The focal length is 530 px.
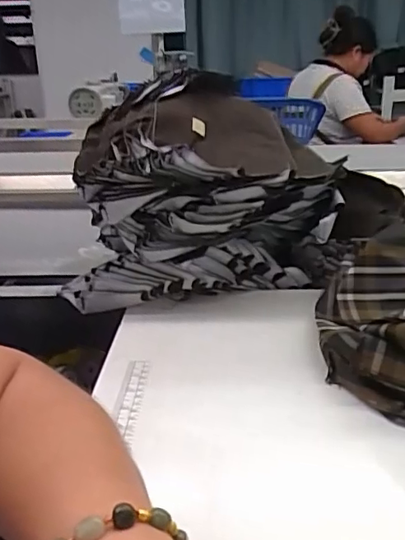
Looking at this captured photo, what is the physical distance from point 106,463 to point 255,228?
42.3cm

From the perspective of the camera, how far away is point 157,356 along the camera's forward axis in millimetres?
513

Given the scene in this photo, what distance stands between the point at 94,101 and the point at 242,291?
3.896 feet

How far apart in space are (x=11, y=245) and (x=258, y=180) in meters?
0.520

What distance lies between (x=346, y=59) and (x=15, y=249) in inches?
61.13

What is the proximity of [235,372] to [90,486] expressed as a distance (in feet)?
0.812

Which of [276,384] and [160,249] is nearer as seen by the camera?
[276,384]

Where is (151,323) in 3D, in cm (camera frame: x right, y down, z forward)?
(-5.5, 5.8, 57.7)

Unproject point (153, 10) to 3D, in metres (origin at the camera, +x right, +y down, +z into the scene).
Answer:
(-0.149, -0.792, 1.644)

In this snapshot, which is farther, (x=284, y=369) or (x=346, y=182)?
(x=346, y=182)

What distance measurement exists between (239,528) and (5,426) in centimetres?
20.1

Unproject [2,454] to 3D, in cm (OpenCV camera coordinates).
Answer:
(-11.0, 10.1, 29.3)

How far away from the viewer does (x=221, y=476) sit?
15.96 inches

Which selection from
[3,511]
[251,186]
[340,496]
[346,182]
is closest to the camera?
[3,511]

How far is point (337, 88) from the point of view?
6.833 feet

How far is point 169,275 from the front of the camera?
59.6cm

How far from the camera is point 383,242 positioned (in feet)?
1.758

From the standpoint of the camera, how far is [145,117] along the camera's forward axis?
62.4 cm

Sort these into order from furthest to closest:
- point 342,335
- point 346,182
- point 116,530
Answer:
point 346,182 > point 342,335 > point 116,530

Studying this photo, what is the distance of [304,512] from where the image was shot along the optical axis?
39.1 centimetres

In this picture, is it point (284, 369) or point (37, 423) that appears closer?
point (37, 423)

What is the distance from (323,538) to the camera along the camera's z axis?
386mm

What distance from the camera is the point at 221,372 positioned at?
0.494 meters
